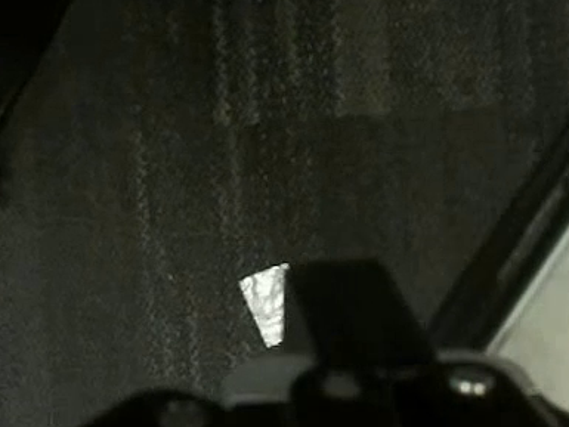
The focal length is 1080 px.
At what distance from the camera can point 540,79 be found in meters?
1.078

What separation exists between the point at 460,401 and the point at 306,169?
3.173 feet

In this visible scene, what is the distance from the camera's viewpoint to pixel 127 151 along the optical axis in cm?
110.6

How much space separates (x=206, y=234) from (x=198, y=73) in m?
0.162

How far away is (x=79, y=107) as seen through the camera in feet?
3.649

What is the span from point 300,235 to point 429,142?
0.153 metres

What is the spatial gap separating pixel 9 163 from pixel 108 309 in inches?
7.26

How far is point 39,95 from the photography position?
1.116 meters

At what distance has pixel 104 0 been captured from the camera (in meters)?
1.117

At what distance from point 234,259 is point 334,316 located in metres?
0.942

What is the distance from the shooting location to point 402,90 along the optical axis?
108.9cm

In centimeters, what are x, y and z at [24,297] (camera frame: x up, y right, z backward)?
(-8.7, -27.1, -110.6)

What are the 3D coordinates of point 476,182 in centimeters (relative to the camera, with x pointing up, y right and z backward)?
(2.8, 18.3, -107.5)

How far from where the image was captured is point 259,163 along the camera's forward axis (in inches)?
43.12

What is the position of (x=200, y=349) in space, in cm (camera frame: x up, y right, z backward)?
(-13.8, -8.6, -108.9)

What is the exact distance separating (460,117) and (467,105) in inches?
0.52

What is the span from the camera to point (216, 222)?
109.5 centimetres

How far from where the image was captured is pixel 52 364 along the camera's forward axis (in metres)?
1.100
